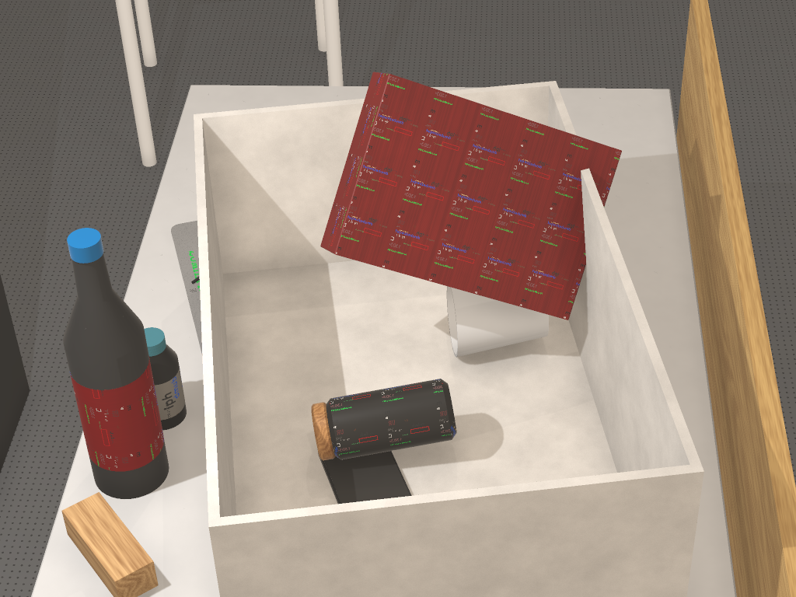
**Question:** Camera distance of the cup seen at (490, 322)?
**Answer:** 1.63 m

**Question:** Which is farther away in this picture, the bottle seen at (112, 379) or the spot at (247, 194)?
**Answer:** The spot at (247, 194)

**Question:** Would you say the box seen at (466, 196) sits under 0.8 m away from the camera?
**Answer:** No

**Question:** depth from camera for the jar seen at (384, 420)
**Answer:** 1.51 m

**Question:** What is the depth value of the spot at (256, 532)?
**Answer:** 1.22 m

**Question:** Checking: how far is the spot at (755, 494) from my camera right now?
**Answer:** 1.43 m

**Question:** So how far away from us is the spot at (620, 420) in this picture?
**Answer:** 1.50 m

